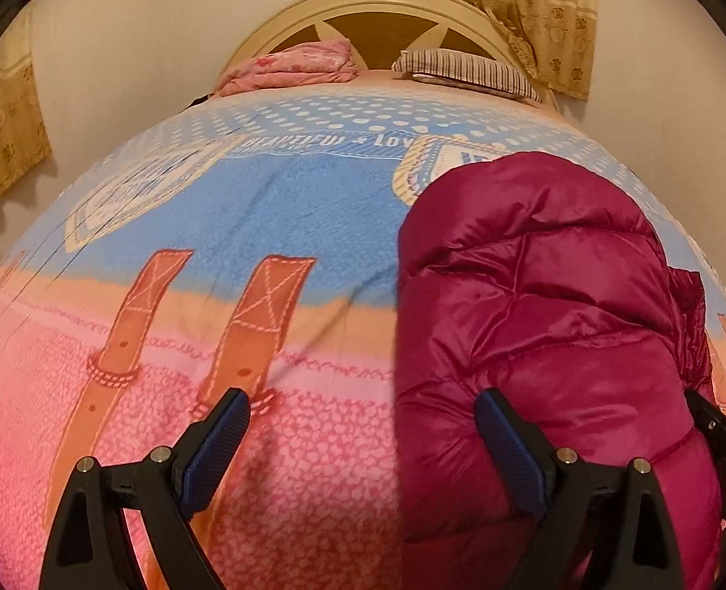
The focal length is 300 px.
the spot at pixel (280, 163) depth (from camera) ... 35.2 centimetres.
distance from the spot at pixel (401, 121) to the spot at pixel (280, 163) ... 28.7 centimetres.
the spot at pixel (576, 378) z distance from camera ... 9.1 centimetres.
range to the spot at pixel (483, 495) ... 8.1 centimetres.
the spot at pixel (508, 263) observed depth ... 12.9 centimetres.
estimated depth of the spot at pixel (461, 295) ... 13.0 centimetres.
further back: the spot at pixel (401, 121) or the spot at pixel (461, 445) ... The spot at pixel (401, 121).
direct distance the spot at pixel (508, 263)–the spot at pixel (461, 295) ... 2.8 centimetres.
